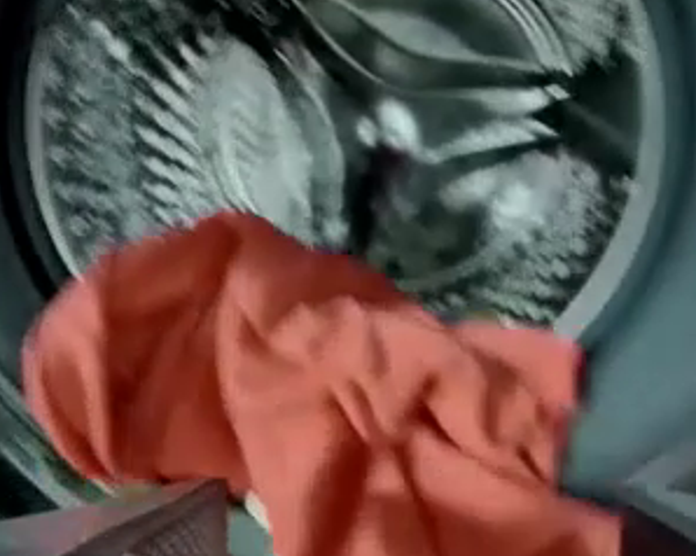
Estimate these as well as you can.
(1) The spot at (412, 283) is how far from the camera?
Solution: 54.3 cm
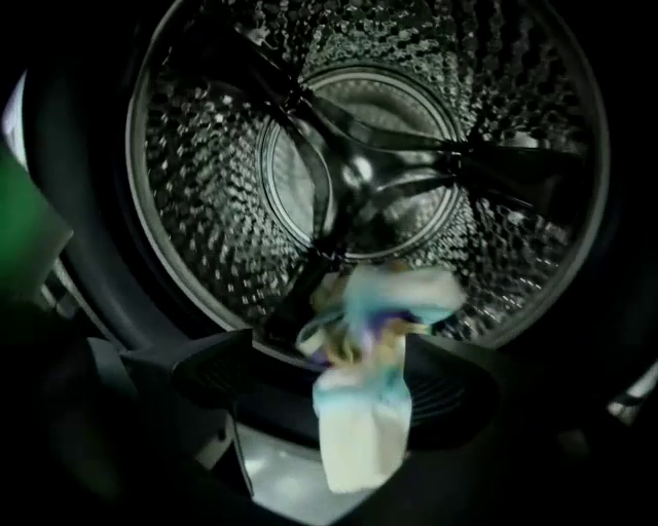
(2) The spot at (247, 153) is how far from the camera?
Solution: 29.6 cm
